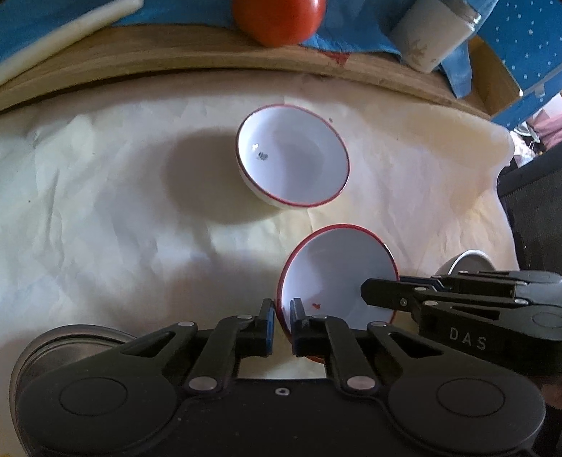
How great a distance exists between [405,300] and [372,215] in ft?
0.36

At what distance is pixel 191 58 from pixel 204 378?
0.643 feet

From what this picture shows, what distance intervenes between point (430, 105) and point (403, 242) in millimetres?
173

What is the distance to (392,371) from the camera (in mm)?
65

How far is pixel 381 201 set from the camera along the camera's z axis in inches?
9.80

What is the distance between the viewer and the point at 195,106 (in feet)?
0.69

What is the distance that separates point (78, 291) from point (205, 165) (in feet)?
0.45

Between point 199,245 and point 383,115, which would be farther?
point 383,115

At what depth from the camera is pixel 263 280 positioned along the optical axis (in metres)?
0.19

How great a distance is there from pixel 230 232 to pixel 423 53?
27.3cm

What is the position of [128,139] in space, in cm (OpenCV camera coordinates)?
(-12.6, -7.4, 18.8)

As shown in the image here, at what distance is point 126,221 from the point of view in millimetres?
173

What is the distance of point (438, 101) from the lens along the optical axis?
256mm

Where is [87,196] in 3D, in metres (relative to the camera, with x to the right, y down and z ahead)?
(-0.150, -0.026, 0.167)

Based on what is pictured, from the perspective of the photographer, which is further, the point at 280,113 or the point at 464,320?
the point at 280,113

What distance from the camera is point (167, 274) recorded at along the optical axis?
0.17 m

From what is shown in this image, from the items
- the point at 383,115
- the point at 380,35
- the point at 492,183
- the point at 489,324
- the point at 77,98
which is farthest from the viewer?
the point at 492,183

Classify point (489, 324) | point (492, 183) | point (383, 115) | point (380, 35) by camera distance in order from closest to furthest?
1. point (489, 324)
2. point (380, 35)
3. point (383, 115)
4. point (492, 183)

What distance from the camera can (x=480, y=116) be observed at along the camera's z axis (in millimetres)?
284

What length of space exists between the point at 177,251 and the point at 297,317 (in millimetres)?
104

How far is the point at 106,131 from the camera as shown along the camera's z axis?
18.2 centimetres

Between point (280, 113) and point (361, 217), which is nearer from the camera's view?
point (280, 113)

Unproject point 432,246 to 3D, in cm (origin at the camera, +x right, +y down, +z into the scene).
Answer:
(16.2, 1.8, 25.5)
